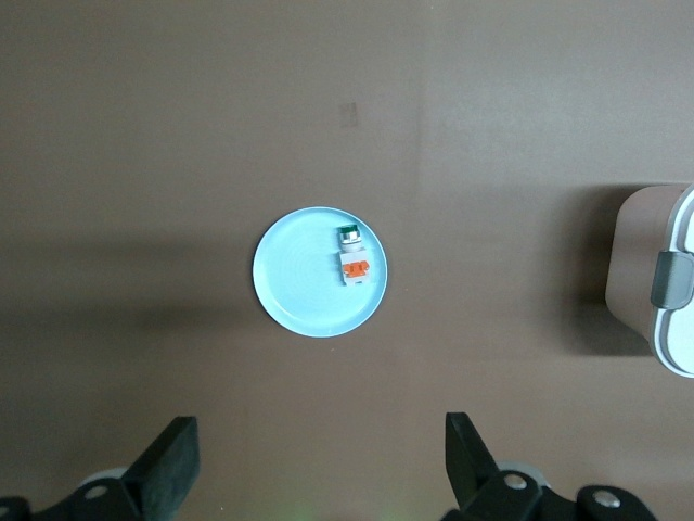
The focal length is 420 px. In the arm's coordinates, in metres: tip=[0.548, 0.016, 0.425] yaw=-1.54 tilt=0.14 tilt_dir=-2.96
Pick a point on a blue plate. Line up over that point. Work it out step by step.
Blue plate: at (301, 292)
Going straight down, the gripper lands at: (336, 240)
Error right in the picture ≈ -0.050 m
Error up in the picture ≈ -0.072 m
Picture right, in the arm's axes = (cos(yaw), sin(yaw)) = (cos(-1.54), sin(-1.54)) = (0.031, -1.000)
Picture up, in the arm's axes = (-sin(yaw), cos(yaw)) = (1.000, 0.031)
Move = error right · picture right + error up · picture up = -0.050 · (0.031, -1.000) + (-0.072) · (1.000, 0.031) = (-0.074, 0.048) m
New position = tip + move = (0.548, 0.016) + (-0.074, 0.048) = (0.474, 0.064) m
Distance to move = √((-0.074)² + 0.048²) = 0.088 m
Lined up before moving (within 0.02 m)? 0.088 ≥ 0.02, so no
